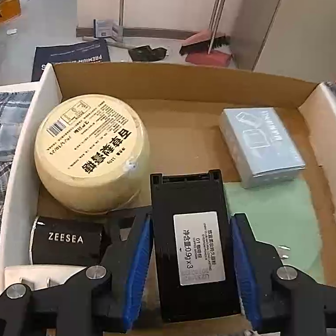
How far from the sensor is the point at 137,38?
1.503 m

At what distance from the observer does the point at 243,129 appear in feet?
0.654

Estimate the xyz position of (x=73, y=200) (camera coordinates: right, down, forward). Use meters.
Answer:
(-0.053, 0.018, 0.145)

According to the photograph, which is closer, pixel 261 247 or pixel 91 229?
pixel 261 247

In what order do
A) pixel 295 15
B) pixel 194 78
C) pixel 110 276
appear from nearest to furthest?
1. pixel 110 276
2. pixel 194 78
3. pixel 295 15

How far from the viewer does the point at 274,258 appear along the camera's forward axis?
0.282ft

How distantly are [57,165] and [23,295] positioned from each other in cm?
8.5

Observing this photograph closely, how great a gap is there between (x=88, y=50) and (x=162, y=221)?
1.518 meters

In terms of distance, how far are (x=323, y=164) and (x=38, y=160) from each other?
0.730 ft

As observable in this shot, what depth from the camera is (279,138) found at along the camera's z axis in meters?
0.198

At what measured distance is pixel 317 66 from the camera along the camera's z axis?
1.191 meters

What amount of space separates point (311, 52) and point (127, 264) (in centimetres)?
138.1

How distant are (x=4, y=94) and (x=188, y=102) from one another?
181 mm

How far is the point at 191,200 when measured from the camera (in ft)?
0.395

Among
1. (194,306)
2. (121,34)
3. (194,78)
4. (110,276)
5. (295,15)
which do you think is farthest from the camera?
(121,34)

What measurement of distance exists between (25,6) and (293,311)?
2.374 metres

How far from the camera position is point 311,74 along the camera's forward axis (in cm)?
123.6

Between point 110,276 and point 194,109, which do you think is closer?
point 110,276

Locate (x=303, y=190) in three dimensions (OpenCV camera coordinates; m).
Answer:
(0.105, 0.019, 0.195)

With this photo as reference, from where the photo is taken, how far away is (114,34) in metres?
1.444

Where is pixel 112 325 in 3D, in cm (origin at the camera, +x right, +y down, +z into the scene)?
(-1.7, 4.6, 6.9)

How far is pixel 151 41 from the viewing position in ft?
4.918

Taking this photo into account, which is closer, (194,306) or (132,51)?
(194,306)
